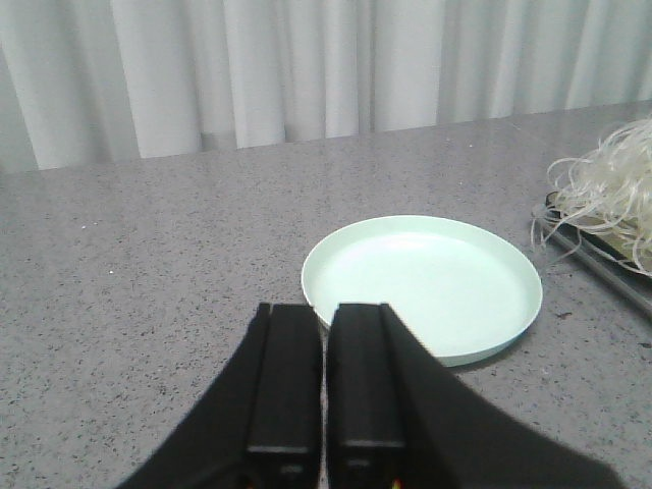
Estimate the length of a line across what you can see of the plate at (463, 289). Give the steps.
Physical size ≈ 18.1 cm
Opposite edges: (314, 248), (533, 319)
Size in pixels = √((533 − 314)² + (319 − 248)²) = 230 px
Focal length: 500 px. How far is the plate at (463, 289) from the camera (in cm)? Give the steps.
Depth = focal length × physical size / size in pixels = 500 × 18.1 / 230 = 39.3 cm
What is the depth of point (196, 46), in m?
0.680
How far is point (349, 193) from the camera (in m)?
0.572
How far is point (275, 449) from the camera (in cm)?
7.1
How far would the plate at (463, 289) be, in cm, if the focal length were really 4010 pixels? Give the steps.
Depth = focal length × physical size / size in pixels = 4010 × 18.1 / 230 = 315.6 cm
